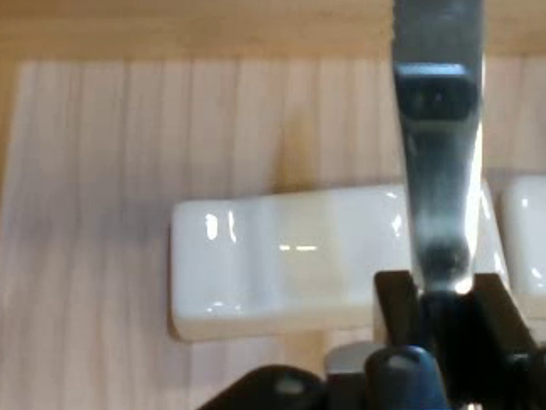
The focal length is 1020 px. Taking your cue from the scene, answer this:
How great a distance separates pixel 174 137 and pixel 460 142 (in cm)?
20.6

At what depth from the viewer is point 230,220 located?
0.327m

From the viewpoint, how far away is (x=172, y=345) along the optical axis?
1.093 feet

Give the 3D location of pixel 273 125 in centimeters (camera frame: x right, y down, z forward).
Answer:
(0.0, -2.8, 35.6)

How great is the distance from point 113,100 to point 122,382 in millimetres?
100

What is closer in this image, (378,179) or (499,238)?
(499,238)

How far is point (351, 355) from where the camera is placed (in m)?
0.156

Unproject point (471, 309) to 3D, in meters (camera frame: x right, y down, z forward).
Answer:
(0.033, 0.017, 0.171)

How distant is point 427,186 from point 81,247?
0.661ft

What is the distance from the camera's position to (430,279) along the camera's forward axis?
0.174 m

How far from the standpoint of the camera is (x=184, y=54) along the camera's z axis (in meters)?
0.362

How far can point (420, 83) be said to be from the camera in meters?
0.157

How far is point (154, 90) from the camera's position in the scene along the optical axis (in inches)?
14.31

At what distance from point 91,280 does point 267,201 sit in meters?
0.065

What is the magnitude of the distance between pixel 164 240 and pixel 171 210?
1.1 cm

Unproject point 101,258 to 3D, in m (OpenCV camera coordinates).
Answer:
(-0.058, 0.018, 0.344)

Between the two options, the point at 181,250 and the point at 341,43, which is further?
the point at 341,43

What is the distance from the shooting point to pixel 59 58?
0.367 m

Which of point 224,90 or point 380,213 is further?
point 224,90

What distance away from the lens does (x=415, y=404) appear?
0.420 ft

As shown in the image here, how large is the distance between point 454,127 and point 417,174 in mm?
11
